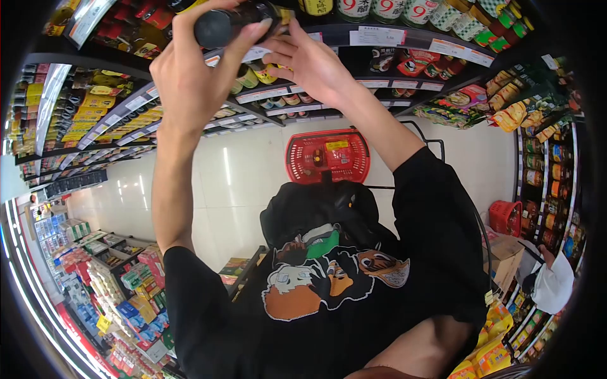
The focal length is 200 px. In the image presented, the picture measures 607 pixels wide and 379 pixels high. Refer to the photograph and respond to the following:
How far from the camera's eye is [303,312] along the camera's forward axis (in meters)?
0.202

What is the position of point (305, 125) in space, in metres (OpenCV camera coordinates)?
(0.064, -0.402, 1.302)

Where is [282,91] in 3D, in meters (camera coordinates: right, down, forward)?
(-0.047, -0.313, 0.606)

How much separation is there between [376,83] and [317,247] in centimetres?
54.5

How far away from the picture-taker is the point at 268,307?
0.703 feet

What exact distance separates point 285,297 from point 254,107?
0.817m

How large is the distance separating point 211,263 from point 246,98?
1.413m

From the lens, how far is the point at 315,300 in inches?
8.51

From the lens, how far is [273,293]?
9.39 inches

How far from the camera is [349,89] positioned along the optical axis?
0.792 ft

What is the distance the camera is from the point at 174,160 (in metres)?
0.191

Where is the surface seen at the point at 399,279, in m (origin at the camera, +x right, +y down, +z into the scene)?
(0.151, 0.140, 0.231)

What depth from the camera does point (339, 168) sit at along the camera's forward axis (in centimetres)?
126.9

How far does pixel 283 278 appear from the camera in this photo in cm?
27.3

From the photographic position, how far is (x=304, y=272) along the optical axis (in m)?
0.282
